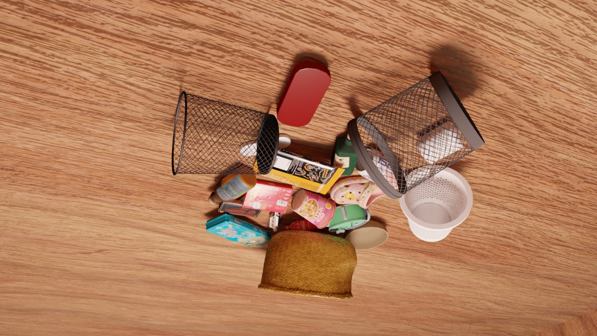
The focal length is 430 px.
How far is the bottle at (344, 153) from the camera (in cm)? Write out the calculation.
Edge pixels: (349, 140), (341, 175)
Real size: about 9.4 cm
Size in the image = sqrt((349 - 341)^2 + (175 - 140)^2) = 36 px
Distance = focal length * real size / size in the image = 430 * 9.4 / 36 = 112.3 cm
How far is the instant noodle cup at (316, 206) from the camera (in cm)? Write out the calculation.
Edge pixels: (291, 200), (333, 216)
Real size: about 13.4 cm
Size in the image = sqrt((333 - 291)^2 + (216 - 200)^2) = 45 px
Distance = focal length * real size / size in the image = 430 * 13.4 / 45 = 128.0 cm
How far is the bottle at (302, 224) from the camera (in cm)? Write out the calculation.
Edge pixels: (284, 226), (317, 227)
Real size: about 10.9 cm
Size in the image = sqrt((317 - 284)^2 + (227 - 226)^2) = 33 px
Distance = focal length * real size / size in the image = 430 * 10.9 / 33 = 142.0 cm
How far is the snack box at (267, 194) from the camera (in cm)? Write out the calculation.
Edge pixels: (246, 193), (290, 200)
Real size: about 13.0 cm
Size in the image = sqrt((290 - 246)^2 + (200 - 193)^2) = 45 px
Distance = focal length * real size / size in the image = 430 * 13.0 / 45 = 124.2 cm
